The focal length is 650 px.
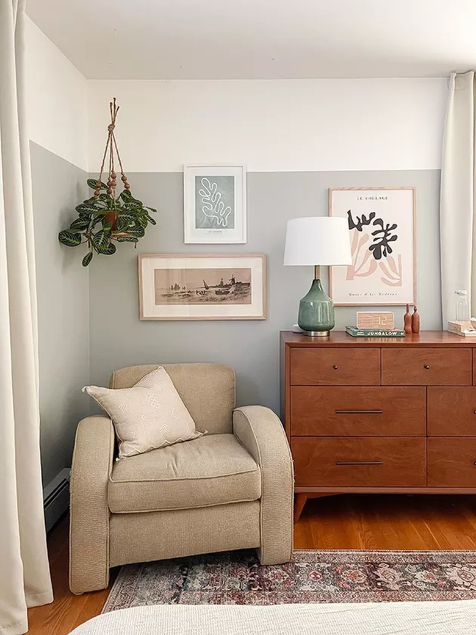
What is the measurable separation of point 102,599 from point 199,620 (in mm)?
1626

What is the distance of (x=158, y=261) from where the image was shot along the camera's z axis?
12.6 ft

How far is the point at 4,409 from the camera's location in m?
2.25

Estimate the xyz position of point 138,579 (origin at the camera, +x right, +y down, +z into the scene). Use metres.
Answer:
(-0.42, 1.11, 2.72)

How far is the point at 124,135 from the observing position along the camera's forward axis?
12.5 ft

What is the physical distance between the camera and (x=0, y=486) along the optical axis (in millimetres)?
2252

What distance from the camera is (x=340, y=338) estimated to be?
344cm

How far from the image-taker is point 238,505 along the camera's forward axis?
278 centimetres

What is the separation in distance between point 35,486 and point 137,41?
2.15 metres

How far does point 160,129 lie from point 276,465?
212 centimetres

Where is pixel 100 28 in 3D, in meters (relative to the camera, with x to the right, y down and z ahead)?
(-0.64, -1.35, 3.02)

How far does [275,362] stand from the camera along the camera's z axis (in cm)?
389

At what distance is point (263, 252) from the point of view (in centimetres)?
385

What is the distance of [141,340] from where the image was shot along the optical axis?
389 cm

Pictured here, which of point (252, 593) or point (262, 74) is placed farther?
point (262, 74)

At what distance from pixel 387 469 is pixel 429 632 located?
2290mm

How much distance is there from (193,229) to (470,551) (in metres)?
2.25

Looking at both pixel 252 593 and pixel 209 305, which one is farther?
pixel 209 305

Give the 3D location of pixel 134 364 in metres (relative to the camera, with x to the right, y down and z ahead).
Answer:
(-0.62, 0.29, 3.90)

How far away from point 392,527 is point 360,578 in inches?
24.9

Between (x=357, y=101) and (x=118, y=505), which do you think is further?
(x=357, y=101)
